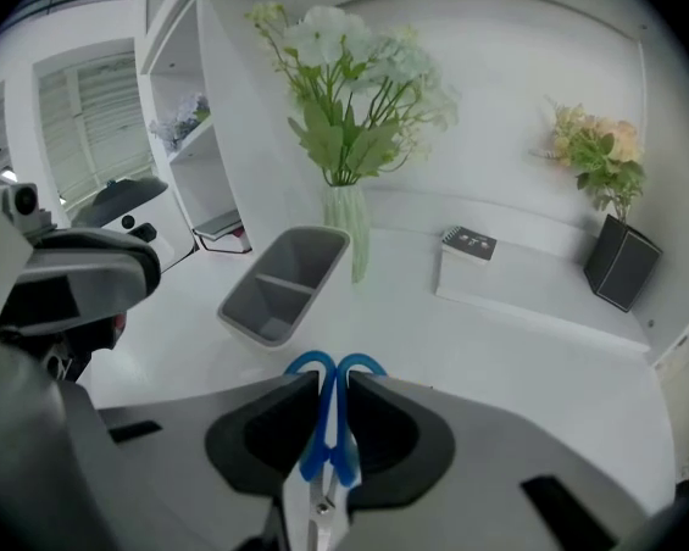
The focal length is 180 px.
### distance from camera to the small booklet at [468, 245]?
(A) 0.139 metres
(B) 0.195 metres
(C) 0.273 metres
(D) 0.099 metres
(C) 0.273 metres

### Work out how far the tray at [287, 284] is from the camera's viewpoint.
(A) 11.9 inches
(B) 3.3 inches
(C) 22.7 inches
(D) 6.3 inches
(D) 6.3 inches

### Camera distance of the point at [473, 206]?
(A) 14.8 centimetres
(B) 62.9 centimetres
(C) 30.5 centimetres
(C) 30.5 centimetres

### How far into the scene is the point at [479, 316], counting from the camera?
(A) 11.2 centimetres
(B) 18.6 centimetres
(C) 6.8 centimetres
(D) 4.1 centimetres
(B) 18.6 centimetres

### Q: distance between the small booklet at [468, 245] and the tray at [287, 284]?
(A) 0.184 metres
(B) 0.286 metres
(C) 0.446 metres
(B) 0.286 metres

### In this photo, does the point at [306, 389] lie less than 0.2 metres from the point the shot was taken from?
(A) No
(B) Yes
(B) Yes

